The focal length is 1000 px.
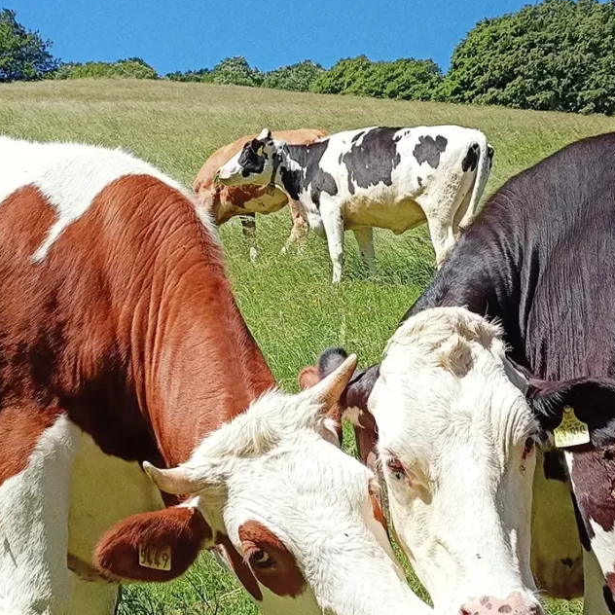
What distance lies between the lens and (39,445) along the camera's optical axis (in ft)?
11.5

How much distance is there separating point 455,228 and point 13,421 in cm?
1146

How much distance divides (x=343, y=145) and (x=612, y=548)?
12540 mm

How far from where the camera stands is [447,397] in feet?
10.2

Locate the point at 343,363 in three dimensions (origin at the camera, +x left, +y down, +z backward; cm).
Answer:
(-12, 18, -329)

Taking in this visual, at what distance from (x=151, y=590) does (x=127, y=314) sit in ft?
7.31

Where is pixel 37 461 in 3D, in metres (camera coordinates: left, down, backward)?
(0.91, 0.52, -3.48)

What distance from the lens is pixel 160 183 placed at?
4036 mm

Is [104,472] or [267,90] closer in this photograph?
[104,472]

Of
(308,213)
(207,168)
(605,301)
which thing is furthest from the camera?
(207,168)

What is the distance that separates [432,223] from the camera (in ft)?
46.5

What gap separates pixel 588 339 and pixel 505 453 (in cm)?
71

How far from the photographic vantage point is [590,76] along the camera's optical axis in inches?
2629

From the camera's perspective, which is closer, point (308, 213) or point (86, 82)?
point (308, 213)

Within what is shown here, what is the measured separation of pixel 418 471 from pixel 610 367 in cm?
86

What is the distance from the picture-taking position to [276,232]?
61.0ft

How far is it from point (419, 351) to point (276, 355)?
5364 mm

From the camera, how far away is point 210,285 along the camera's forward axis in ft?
12.2

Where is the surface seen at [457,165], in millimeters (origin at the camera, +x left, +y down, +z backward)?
(-2133, -2009, -14019)

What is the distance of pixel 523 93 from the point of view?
67.8 meters

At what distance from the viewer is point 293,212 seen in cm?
1706

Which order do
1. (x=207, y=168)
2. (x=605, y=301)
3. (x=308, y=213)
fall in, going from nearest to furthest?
(x=605, y=301), (x=308, y=213), (x=207, y=168)
